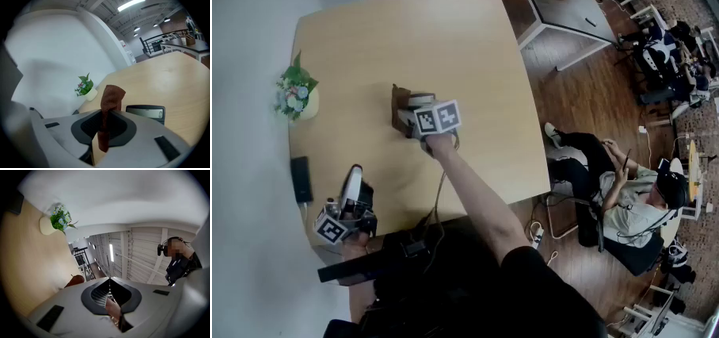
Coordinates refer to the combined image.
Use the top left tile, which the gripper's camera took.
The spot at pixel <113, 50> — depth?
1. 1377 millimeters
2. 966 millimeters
2
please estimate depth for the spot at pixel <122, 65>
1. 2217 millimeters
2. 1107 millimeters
2
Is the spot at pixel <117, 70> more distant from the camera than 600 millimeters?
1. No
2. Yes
2
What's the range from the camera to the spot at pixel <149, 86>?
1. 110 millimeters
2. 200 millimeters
2
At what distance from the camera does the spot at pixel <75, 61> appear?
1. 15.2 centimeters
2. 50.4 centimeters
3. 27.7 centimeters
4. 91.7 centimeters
2
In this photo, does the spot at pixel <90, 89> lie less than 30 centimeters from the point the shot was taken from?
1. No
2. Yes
1
